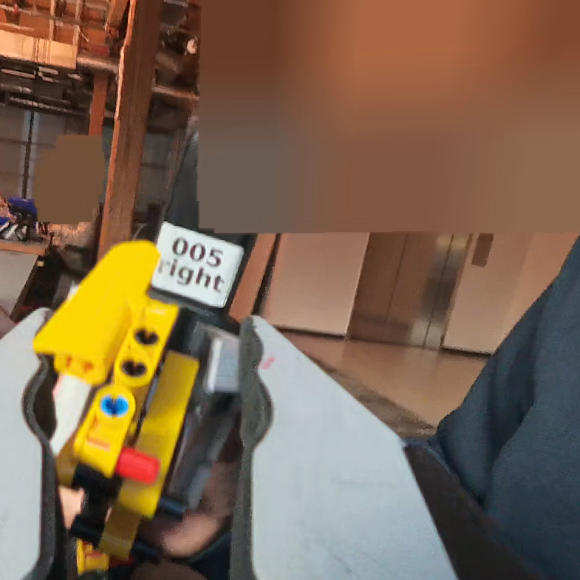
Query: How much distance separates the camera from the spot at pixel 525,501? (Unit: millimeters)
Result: 234 mm
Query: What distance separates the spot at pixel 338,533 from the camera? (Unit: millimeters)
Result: 77 mm
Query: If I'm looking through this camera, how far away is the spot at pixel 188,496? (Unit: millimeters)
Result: 169 mm
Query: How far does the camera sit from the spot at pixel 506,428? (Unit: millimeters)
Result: 332 mm
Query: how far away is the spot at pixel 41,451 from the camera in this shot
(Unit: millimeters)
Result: 83 mm
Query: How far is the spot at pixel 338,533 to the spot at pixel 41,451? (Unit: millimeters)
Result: 45 mm
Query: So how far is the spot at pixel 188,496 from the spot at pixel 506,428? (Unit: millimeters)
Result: 213 mm
